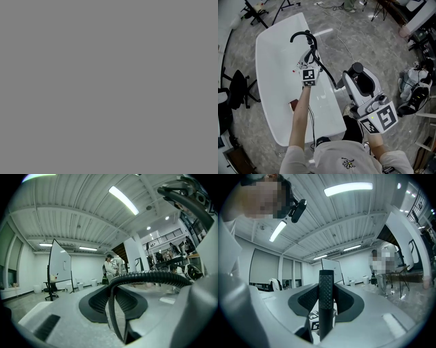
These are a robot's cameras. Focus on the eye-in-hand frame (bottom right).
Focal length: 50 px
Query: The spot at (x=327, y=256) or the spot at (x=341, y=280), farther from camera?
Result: The spot at (x=327, y=256) is the more distant one.
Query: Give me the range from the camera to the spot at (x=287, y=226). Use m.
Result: Looks like 1.46 meters.
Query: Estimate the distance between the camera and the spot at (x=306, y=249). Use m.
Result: That's 2.97 meters.
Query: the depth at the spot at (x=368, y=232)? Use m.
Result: Roughly 2.33 meters.
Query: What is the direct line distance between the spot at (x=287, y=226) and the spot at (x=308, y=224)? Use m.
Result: roughly 0.80 meters
